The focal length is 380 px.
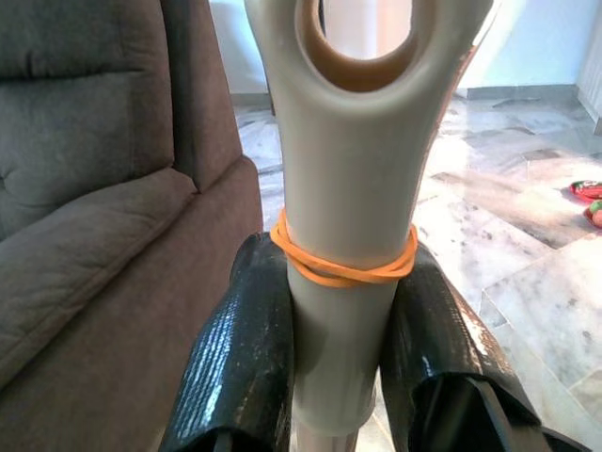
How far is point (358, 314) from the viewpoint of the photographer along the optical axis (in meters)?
0.07

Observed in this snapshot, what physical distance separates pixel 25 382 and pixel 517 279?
3.707 ft

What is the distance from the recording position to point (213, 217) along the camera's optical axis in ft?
2.70

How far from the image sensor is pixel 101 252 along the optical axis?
21.86 inches

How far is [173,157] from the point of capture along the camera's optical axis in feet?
2.57

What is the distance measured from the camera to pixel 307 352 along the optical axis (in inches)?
2.92

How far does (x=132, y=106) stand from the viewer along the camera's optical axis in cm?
67.0

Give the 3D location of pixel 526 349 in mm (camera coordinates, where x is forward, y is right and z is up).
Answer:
(892, 525, -294)

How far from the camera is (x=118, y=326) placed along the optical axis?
22.96 inches

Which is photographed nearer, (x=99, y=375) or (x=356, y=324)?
(x=356, y=324)

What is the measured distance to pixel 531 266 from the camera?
111.2 cm

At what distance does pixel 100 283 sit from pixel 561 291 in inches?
43.20

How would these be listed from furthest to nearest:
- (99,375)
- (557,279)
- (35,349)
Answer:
(557,279) → (99,375) → (35,349)

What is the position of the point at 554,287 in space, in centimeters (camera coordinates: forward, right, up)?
(103.7, 68.7, -17.3)

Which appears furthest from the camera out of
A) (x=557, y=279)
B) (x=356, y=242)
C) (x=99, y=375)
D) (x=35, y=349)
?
(x=557, y=279)

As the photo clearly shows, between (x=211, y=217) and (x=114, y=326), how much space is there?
0.31m

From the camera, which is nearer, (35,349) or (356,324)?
(356,324)

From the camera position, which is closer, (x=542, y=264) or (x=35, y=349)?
(x=35, y=349)

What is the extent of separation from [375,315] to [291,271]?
0.057 feet

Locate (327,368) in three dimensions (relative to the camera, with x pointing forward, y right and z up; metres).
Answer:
(0.079, 0.005, -0.030)

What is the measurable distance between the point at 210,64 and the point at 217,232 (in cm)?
35.5

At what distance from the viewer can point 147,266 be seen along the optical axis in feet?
2.10

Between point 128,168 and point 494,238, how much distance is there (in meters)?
1.09
